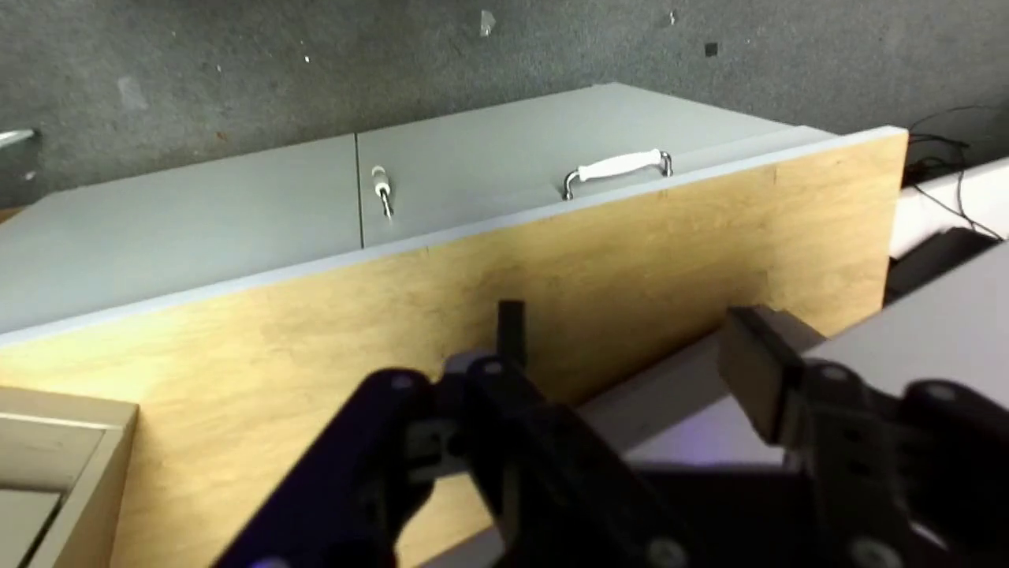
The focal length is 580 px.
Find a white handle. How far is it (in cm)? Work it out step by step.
Position in the image: (621, 164)
Opposite edges: (578, 174), (661, 155)
Size in the image = sqrt((661 - 578)**2 + (174 - 155)**2) = 85 px
Physical size ~ 10.3 cm
Distance from the camera = focal length * physical size / size in the image = 580 * 10.3 / 85 = 70.3 cm
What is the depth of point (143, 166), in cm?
134.7
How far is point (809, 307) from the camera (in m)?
0.691
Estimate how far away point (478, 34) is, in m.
1.398
